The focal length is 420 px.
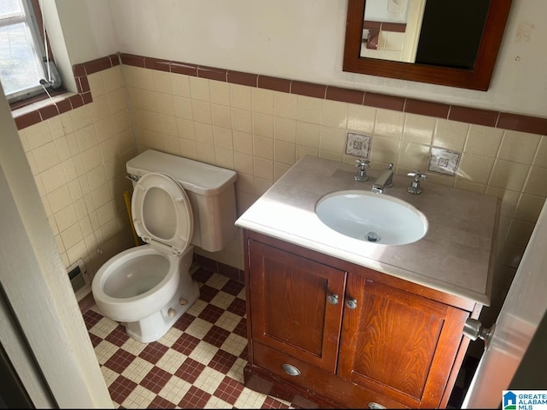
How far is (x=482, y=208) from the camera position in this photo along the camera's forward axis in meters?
1.50

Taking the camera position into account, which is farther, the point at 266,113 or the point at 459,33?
the point at 266,113

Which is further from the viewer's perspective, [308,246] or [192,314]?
[192,314]

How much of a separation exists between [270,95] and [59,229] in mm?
1170

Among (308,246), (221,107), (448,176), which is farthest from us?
(221,107)

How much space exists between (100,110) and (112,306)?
0.93 metres

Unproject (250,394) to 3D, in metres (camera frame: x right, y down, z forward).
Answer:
(-0.02, 0.17, 0.38)

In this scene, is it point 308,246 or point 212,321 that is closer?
point 308,246

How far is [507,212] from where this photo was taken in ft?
5.17

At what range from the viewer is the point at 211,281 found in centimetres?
248

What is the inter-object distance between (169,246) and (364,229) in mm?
1014

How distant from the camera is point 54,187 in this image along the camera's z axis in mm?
1913

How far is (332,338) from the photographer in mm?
1514

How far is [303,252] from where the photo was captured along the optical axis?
140cm

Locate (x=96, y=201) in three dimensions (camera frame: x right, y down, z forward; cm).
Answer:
(-90, -2, 216)

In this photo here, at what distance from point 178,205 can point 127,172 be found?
1.45 feet

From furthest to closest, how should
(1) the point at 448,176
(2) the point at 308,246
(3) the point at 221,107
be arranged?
(3) the point at 221,107 > (1) the point at 448,176 > (2) the point at 308,246

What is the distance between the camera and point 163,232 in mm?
2168

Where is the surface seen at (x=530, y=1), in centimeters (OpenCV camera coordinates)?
(77, -61, 126)

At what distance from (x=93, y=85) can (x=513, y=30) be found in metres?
1.72

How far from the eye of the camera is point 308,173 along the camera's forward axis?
172 cm

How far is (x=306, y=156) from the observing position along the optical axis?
6.04 feet

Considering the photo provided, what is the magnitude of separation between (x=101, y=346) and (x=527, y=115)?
2.06m
